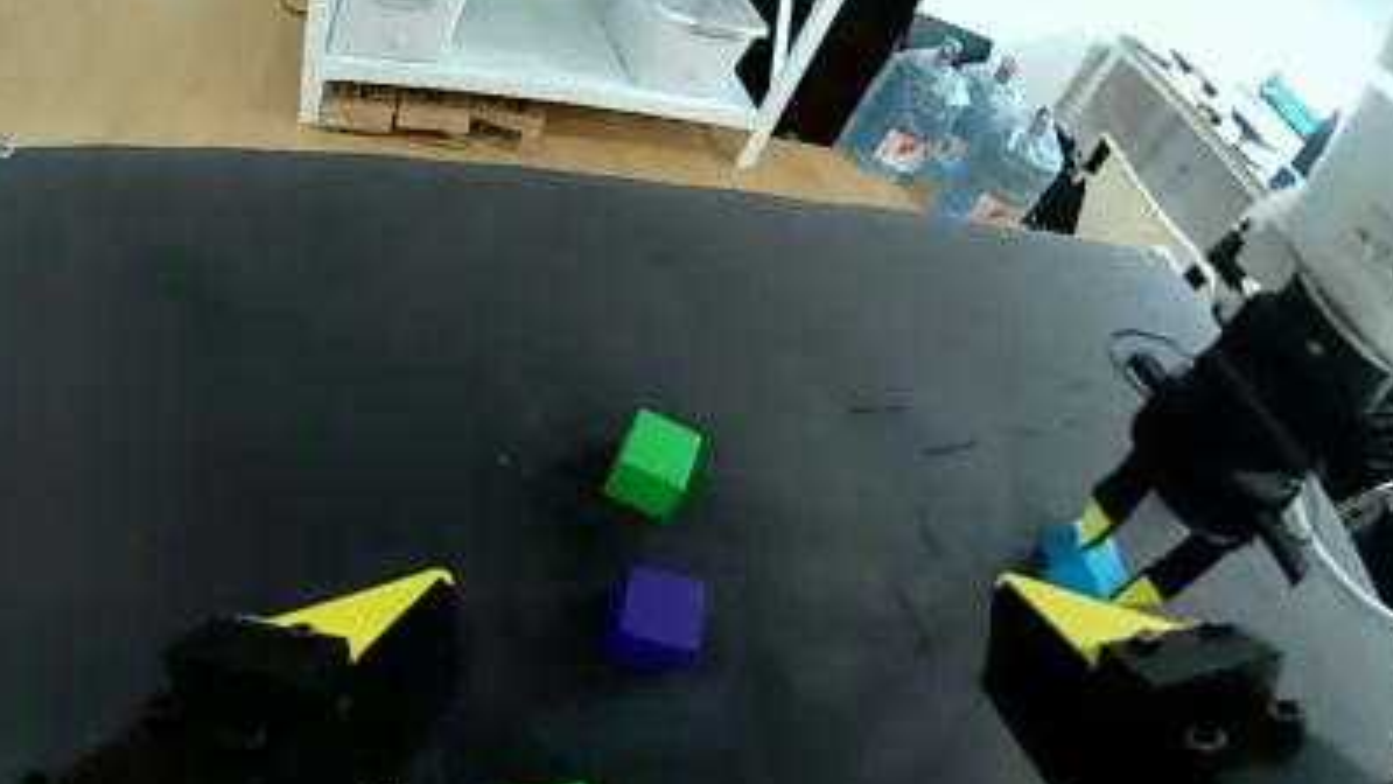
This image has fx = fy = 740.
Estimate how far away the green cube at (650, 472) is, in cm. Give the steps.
Physical size: about 4.1 cm
Opposite edges: (636, 508), (672, 421)
Apparent size = sqrt((672 - 636)^2 + (508 - 421)^2) = 94 px
Distance from the camera = focal length * physical size / apparent size = 740 * 4.1 / 94 = 32.3 cm
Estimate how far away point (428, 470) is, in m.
0.283
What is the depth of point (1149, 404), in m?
0.252
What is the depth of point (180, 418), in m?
0.243
